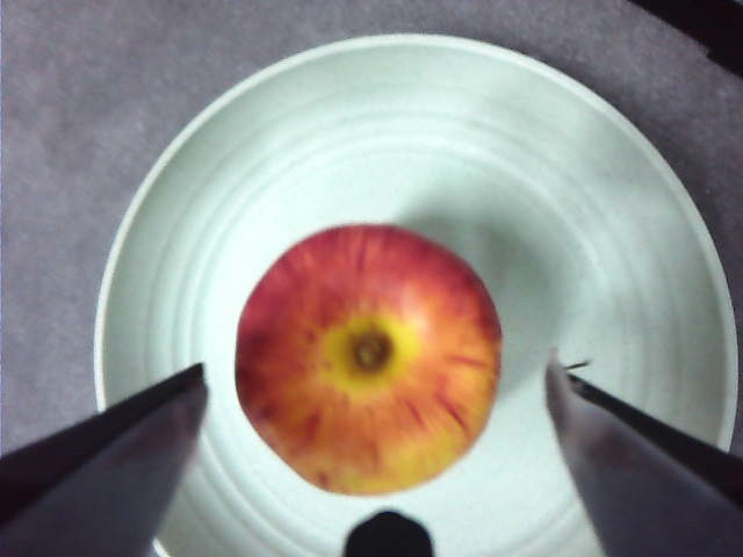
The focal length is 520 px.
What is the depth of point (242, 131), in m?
0.18
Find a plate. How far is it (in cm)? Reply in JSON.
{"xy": [457, 139], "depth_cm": 17.7}
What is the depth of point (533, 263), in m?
0.18
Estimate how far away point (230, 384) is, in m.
0.19
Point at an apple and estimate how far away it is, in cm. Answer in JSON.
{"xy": [367, 362], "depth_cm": 12.1}
